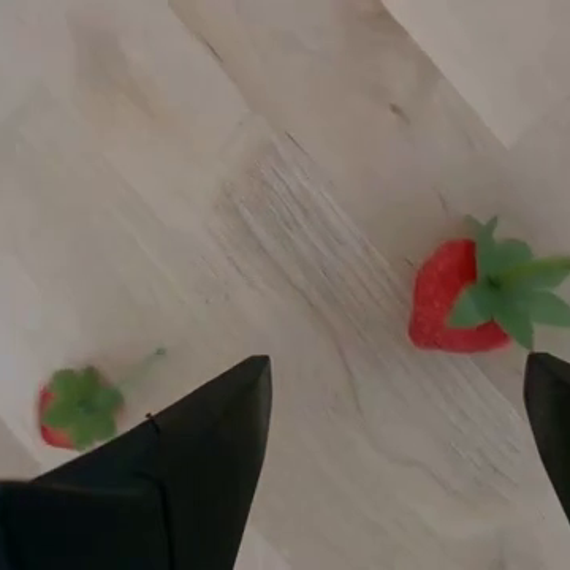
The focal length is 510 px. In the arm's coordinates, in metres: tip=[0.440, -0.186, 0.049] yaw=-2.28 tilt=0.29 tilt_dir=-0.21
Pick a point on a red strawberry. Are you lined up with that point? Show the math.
Red strawberry: at (447, 300)
Where the gripper would land: (404, 330)
Gap right in the picture ≈ 0.012 m
Gap up in the picture ≈ 0.012 m
Picture right, in the arm's axes = (cos(yaw), sin(yaw)) = (cos(-2.28), sin(-2.28)) = (-0.651, -0.759)
Picture up, in the arm's axes = (-sin(yaw), cos(yaw)) = (0.759, -0.651)
Move = gap right × picture right + gap up × picture up = 0.012 × (-0.651, -0.759) + 0.012 × (0.759, -0.651) = (0.001, -0.017) m
Goal = tip + move = (0.440, -0.186) + (0.001, -0.017) = (0.441, -0.203) m
Length of the move = √(0.001² + (-0.017)²) = 0.017 m
Lined up (within 0.02 m)? 0.017 < 0.02, so yes
